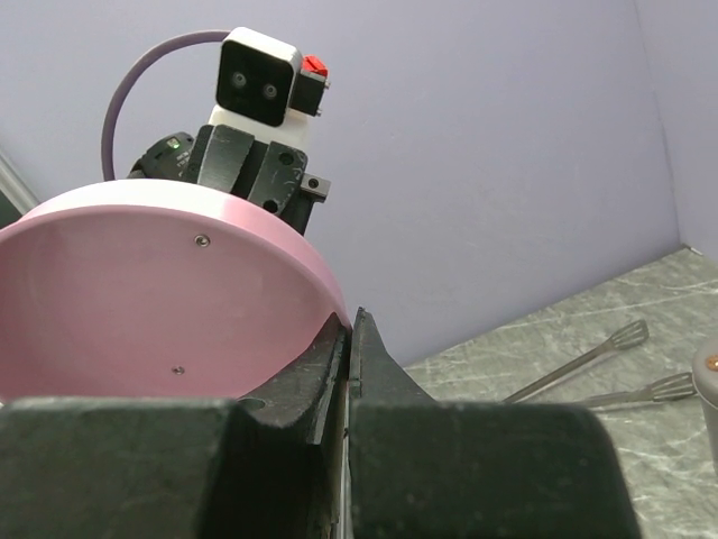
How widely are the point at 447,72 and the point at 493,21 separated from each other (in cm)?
10.0

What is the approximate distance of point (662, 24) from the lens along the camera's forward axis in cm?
65.6

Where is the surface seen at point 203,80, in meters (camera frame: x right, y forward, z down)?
(-0.265, 0.710, -0.303)

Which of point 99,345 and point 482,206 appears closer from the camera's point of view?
point 99,345

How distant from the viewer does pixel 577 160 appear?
2.532 ft

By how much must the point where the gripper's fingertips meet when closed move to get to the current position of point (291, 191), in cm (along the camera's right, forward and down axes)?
(-3.6, 8.8, -5.9)

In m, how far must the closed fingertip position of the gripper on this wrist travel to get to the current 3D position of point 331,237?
0.674

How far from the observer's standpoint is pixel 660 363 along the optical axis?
62.9cm

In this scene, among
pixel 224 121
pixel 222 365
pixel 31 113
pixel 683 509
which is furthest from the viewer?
pixel 31 113

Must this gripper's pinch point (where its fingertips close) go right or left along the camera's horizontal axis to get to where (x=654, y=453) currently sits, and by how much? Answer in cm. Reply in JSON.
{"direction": "right", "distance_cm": 35.3}

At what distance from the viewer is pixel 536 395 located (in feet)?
2.231

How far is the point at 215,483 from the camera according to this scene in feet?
0.106

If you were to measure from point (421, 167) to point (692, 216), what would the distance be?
0.491 m

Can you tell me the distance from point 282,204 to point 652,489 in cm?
53.8

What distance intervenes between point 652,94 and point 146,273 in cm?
85.7

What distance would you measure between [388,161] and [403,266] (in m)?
0.201

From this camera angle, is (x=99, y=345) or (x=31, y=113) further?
(x=31, y=113)

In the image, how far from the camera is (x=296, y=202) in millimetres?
259

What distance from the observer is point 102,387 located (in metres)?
0.155

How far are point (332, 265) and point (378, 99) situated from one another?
30.7 centimetres

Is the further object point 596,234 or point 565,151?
point 596,234

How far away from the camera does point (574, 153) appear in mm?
767

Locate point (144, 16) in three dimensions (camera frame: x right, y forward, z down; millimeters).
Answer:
(-343, 670, -385)

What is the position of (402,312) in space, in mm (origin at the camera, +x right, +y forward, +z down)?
(69, 883, 91)

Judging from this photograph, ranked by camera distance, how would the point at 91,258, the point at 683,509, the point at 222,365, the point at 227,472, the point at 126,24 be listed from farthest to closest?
the point at 126,24 → the point at 683,509 → the point at 222,365 → the point at 91,258 → the point at 227,472

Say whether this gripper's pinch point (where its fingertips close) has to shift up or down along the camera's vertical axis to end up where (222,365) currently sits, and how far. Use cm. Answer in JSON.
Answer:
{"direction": "down", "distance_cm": 1.8}

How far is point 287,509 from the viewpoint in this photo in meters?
0.056
